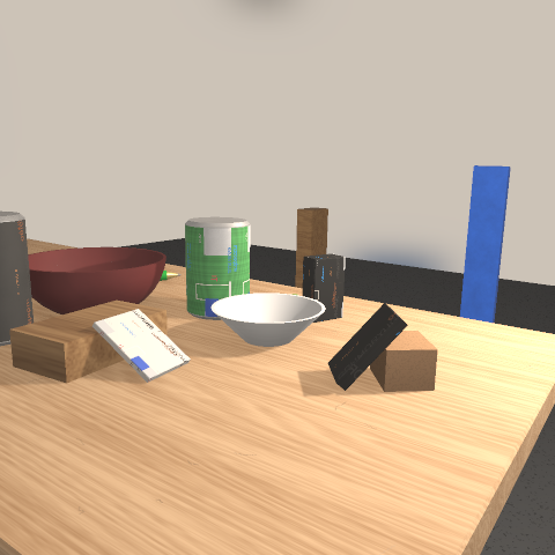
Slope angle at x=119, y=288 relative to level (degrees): 67
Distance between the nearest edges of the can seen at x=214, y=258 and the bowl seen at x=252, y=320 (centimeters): 1.9
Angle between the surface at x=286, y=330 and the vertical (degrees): 44
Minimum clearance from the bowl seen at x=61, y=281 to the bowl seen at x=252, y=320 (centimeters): 9.2
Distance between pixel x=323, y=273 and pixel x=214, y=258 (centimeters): 12.1
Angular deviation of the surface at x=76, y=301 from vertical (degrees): 34
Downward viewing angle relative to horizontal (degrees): 12
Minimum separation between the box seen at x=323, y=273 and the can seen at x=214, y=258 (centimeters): 6.4
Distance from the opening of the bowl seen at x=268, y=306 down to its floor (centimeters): 3.2
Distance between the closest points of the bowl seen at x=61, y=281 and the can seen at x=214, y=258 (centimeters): 2.5
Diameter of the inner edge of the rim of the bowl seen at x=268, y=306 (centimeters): 10.8
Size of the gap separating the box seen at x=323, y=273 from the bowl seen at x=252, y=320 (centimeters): 1.7
